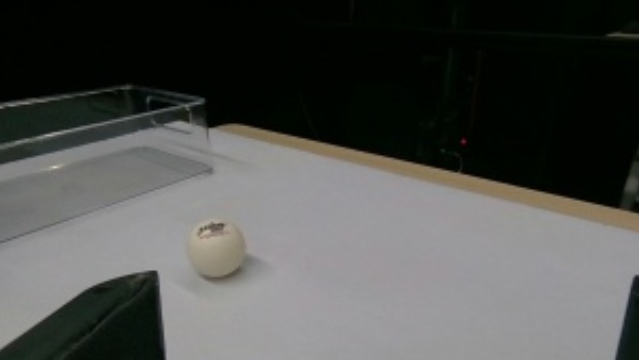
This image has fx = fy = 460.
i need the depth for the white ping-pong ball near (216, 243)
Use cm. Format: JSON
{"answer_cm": 30.4}
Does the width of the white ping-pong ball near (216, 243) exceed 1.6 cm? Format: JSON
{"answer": true}
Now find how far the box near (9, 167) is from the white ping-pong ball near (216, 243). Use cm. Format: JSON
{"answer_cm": 19.5}
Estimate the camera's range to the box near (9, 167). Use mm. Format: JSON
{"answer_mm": 358}
